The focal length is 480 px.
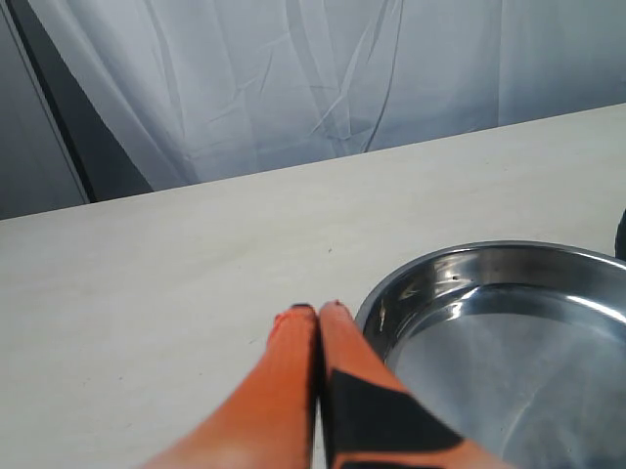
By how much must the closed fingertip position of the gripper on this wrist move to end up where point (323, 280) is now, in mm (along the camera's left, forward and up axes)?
(-10, 351, -35)

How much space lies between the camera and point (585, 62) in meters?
0.808

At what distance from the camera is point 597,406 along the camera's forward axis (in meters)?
0.312

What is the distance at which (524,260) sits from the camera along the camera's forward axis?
0.395 meters

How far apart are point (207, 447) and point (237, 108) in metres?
0.730

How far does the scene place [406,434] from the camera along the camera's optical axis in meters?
0.068

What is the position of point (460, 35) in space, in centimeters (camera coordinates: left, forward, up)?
(-23.2, 75.6, 27.6)

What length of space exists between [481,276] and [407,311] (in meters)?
0.074

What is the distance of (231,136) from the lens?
77.7 centimetres

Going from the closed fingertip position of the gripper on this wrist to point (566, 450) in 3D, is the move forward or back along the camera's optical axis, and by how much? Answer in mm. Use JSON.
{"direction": "forward", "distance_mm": 170}

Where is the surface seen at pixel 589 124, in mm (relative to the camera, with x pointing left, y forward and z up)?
(-412, 720, 131)

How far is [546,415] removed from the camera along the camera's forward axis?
31.0 centimetres

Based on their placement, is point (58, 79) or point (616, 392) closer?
point (616, 392)

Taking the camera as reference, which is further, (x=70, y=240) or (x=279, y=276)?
(x=70, y=240)

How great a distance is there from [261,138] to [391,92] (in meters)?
0.225

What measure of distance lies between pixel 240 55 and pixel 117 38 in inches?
6.75

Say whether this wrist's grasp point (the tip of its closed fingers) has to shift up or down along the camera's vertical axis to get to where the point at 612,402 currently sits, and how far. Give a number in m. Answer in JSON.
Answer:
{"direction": "down", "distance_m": 0.091}

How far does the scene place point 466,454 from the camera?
0.063 metres

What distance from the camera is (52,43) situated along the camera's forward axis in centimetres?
71.1

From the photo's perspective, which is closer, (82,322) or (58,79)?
(82,322)

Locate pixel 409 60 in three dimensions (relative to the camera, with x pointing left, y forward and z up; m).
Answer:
(-0.155, 0.762, 0.241)

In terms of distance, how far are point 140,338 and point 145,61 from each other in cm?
44.2

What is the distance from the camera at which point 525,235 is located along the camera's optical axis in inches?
19.59

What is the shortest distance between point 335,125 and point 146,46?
0.311 meters

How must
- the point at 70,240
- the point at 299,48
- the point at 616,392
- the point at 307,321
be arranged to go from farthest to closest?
the point at 299,48, the point at 70,240, the point at 616,392, the point at 307,321

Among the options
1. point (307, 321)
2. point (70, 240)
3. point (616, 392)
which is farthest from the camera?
point (70, 240)

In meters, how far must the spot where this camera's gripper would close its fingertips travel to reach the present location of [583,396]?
0.283
